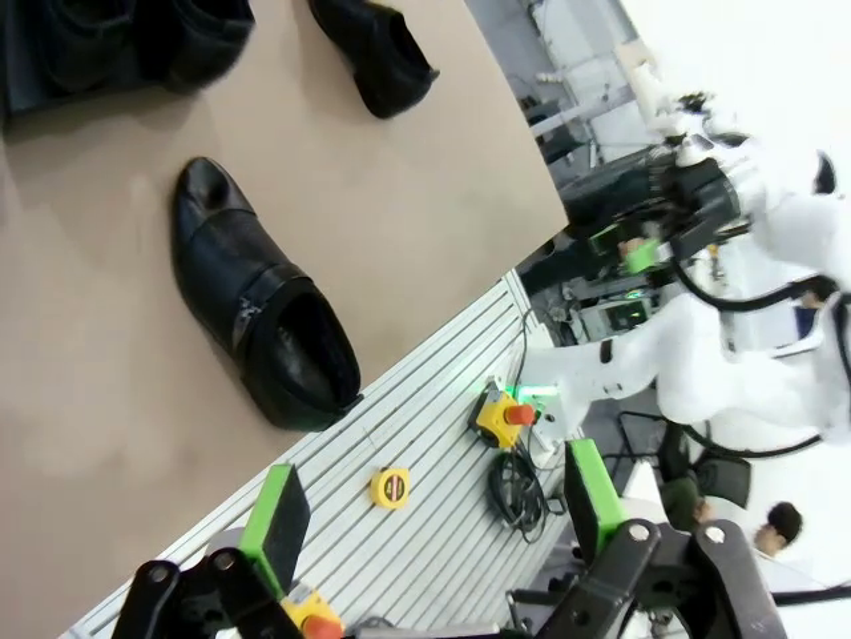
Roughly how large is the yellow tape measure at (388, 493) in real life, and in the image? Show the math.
True span ≈ 6.1 cm
Endpoints: (388, 467), (388, 509)
Span in pixels = 509 − 467 = 42 px
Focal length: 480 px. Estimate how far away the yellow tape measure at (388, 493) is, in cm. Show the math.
Distance from the camera = focal length × true span ÷ span in pixels = 480 × 6.1 ÷ 42 = 69.7 cm
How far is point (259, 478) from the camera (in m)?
0.557
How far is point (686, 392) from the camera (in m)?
0.689
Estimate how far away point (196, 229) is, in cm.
37.7
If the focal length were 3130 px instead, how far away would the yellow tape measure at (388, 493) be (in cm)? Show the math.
Distance from the camera = focal length × true span ÷ span in pixels = 3130 × 6.1 ÷ 42 = 454.6 cm
